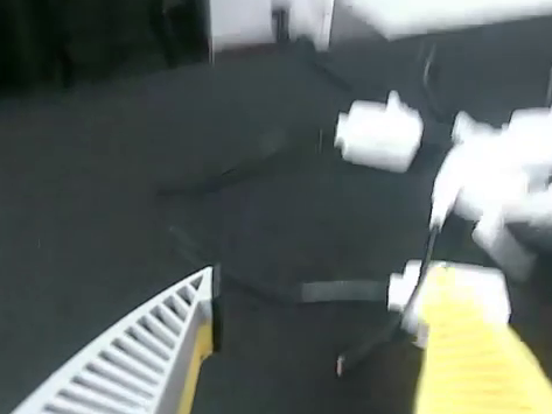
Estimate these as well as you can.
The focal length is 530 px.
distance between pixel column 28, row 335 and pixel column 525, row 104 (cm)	37.6
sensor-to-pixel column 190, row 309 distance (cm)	11.0
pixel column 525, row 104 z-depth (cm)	41.4
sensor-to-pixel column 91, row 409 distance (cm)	8.3
